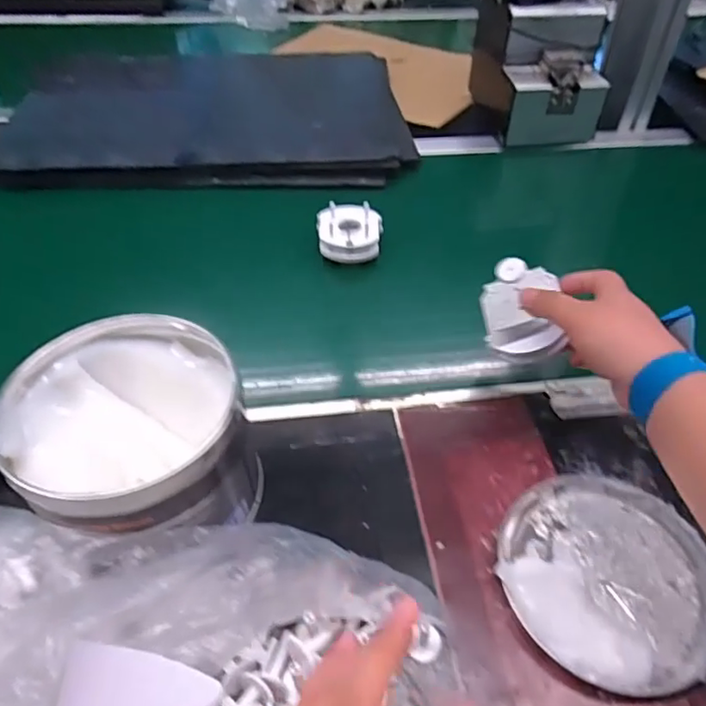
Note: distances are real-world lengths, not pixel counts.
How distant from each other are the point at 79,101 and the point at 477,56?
0.549 m

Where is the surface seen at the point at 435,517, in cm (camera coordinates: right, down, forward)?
(5.4, 10.8, 37.2)

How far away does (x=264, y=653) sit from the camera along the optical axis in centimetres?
30.4

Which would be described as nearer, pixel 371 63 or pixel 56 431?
pixel 56 431

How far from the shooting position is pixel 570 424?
426 mm

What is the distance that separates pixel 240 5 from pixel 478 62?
1.727 ft

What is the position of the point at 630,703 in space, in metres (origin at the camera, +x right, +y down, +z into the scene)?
(0.149, 0.188, 0.296)

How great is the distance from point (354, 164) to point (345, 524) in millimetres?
452

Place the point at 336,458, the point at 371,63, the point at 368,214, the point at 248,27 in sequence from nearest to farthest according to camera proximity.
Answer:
the point at 336,458 < the point at 368,214 < the point at 371,63 < the point at 248,27

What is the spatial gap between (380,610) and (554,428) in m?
0.192

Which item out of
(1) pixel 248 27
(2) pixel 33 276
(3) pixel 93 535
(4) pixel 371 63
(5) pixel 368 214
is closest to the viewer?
(3) pixel 93 535

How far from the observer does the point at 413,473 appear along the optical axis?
0.396 metres

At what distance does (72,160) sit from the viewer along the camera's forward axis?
68.4cm

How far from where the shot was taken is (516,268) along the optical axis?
42.5 cm

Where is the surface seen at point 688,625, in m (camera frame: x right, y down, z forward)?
(0.197, 0.160, 0.324)

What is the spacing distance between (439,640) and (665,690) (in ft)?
0.394

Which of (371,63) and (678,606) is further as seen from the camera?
(371,63)

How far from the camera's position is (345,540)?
1.191 ft

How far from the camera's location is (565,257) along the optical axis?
93.8 centimetres

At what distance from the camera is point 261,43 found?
1.152 meters

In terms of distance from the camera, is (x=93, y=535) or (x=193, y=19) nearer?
(x=93, y=535)

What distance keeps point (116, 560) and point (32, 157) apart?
0.567 m

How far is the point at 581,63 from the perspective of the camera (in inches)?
27.63
